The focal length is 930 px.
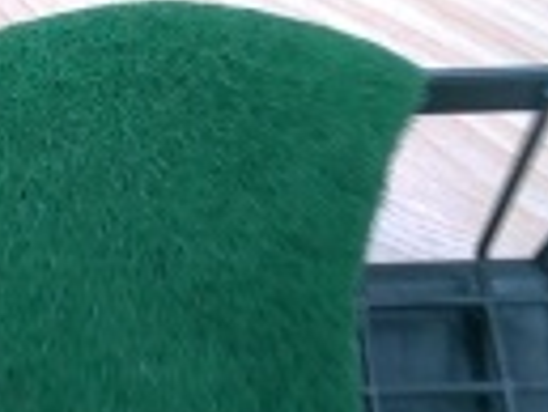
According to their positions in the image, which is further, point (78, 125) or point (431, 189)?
point (431, 189)

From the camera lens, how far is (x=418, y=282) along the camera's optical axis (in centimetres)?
23.3

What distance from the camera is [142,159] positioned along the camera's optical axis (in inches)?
5.27

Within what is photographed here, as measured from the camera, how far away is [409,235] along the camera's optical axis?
0.898ft

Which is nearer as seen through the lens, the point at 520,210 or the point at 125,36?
the point at 125,36

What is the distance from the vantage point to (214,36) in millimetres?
135

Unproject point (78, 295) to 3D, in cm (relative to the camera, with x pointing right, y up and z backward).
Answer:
(-2.9, -1.3, -13.4)

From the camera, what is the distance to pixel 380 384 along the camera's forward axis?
21.9cm

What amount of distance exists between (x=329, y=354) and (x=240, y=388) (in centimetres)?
1.4

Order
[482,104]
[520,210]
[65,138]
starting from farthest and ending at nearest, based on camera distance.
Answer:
[520,210]
[482,104]
[65,138]

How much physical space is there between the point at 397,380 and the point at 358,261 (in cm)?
8.9

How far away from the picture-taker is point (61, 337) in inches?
5.31

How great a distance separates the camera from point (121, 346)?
0.443ft

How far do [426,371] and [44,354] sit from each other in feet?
0.370

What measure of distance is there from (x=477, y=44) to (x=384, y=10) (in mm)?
33

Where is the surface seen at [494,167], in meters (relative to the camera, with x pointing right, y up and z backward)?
(0.065, 0.011, -0.288)

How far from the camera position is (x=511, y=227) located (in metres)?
0.278

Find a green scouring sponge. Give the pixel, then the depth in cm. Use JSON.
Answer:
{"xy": [167, 363], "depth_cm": 13.5}
